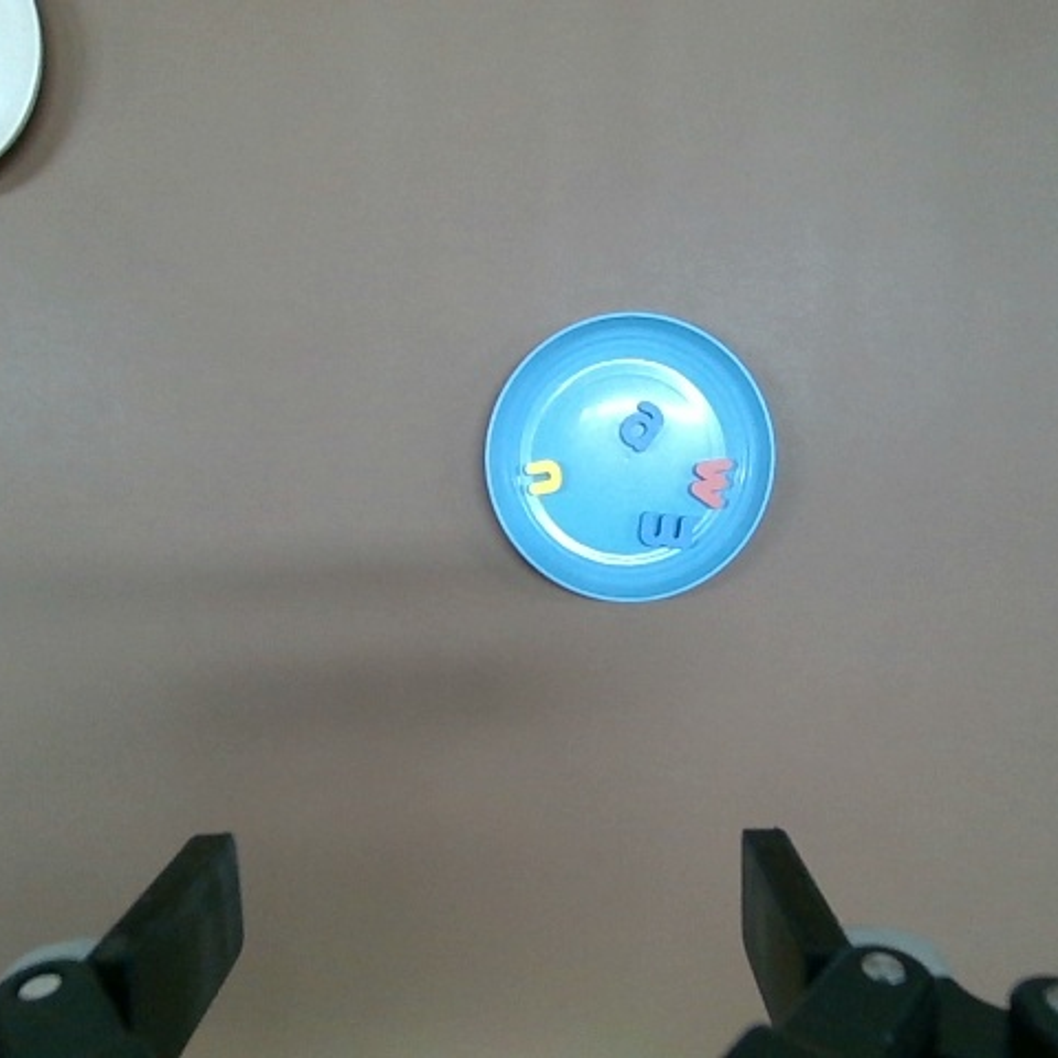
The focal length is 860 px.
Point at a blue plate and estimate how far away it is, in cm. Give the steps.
Position in the image: (629, 439)
Opposite edges: (527, 560), (731, 356)
Span in pixels = √((731 − 527)² + (560 − 356)²) = 288 px
Actual span ≈ 19.8 cm
Distance from the camera = focal length × actual span / span in pixels = 860 × 19.8 / 288 = 59.1 cm
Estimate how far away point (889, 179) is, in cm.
58.0
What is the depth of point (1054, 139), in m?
0.574
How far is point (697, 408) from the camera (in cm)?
59.4
